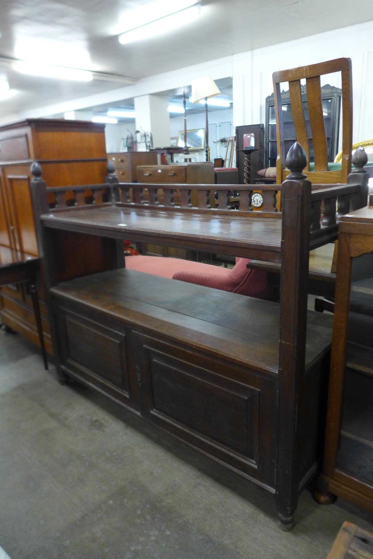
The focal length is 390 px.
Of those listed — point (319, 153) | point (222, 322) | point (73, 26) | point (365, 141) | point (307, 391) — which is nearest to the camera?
point (307, 391)

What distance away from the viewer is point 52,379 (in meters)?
2.53

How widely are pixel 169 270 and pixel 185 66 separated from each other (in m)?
5.17

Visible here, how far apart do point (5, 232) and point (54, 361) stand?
1.03 m

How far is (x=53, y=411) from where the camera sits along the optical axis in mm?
2178

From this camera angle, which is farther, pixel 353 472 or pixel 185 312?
pixel 185 312

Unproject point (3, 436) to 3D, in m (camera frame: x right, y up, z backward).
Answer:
(-0.93, -0.80, -1.98)

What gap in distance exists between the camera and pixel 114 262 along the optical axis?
8.91 ft

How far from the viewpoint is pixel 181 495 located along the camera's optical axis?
1561 mm

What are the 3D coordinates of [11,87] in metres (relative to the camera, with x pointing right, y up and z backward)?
(-3.73, 4.09, -8.27)

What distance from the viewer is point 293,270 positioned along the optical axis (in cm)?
111

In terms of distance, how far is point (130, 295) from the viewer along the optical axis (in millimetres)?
2090

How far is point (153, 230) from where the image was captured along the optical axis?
1.50 meters

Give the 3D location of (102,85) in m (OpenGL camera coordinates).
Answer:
(-1.75, 4.06, -8.13)

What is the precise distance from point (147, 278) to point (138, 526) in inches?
53.2

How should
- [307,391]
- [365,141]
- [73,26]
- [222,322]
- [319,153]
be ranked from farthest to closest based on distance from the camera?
[73,26], [365,141], [319,153], [222,322], [307,391]

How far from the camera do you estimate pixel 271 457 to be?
133 centimetres

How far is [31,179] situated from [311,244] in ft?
5.88

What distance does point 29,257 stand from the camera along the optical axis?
246 cm

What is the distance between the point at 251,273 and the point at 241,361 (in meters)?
0.86

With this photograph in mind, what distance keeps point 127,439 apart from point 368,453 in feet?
3.57

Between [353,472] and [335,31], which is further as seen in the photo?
[335,31]

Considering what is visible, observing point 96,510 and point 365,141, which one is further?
point 365,141
